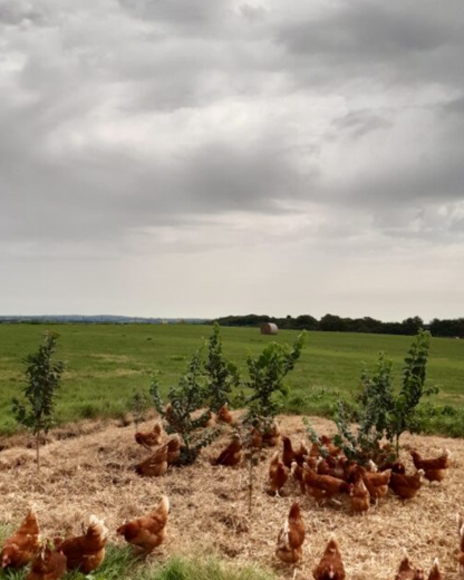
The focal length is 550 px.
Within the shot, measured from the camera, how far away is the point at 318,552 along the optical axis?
5.57m

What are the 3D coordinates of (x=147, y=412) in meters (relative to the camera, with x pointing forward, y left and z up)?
(11.46, 1.79, -2.60)

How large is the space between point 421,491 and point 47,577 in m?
5.33

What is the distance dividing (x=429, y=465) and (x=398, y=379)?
522 inches

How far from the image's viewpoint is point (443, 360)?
33.0 meters

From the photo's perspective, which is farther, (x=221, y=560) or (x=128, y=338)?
(x=128, y=338)

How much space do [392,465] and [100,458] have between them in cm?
437

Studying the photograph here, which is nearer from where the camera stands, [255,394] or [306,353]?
[255,394]

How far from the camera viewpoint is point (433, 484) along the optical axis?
310 inches

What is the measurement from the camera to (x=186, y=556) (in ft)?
16.8

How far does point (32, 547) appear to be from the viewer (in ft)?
15.3

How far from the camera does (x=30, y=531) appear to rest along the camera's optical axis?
471 cm

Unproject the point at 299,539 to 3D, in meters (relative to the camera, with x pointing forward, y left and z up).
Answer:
(5.12, -0.64, -2.37)

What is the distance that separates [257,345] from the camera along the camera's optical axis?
35789 millimetres

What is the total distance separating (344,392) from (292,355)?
7.89m

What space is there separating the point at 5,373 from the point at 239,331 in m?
36.8

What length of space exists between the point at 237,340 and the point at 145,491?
3287 centimetres

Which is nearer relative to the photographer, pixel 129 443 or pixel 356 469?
pixel 356 469

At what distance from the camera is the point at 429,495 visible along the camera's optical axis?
24.3 feet

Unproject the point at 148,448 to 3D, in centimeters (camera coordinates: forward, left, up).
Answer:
(880, 135, -260)

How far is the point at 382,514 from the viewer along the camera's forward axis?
264 inches

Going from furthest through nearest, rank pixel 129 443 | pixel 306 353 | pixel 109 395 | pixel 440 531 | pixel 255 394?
1. pixel 306 353
2. pixel 109 395
3. pixel 129 443
4. pixel 255 394
5. pixel 440 531

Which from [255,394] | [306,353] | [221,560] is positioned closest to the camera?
[221,560]
